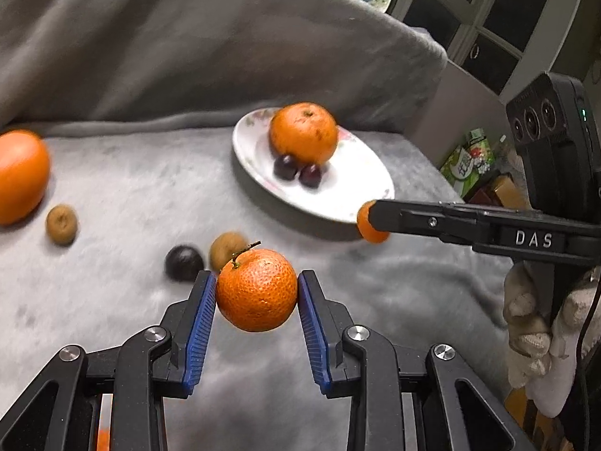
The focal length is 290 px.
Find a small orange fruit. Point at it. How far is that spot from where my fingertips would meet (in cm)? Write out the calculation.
Where the fingertips would meet: at (256, 280), depth ≈ 13.1 cm
Small orange fruit: at (255, 291), depth ≈ 10.8 cm
Ahead = object depth - fingertip depth = 10.8 - 13.1 = -2.3 cm
Right of the fingertips ≈ 0.0 cm
Down from the fingertips ≈ -0.1 cm
Total distance = sqrt(ahead^2 + right^2 + down^2) = sqrt((-2.3)^2 + 0.0^2 + (-0.1)^2) = 2.3 cm
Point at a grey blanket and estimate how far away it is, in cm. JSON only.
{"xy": [145, 31], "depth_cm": 22.2}
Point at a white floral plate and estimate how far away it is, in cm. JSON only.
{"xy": [355, 176], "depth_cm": 32.1}
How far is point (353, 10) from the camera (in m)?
0.281
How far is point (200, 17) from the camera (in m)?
0.226
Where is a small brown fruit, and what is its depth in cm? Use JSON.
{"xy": [61, 219], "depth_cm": 16.7}
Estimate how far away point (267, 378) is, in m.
0.155
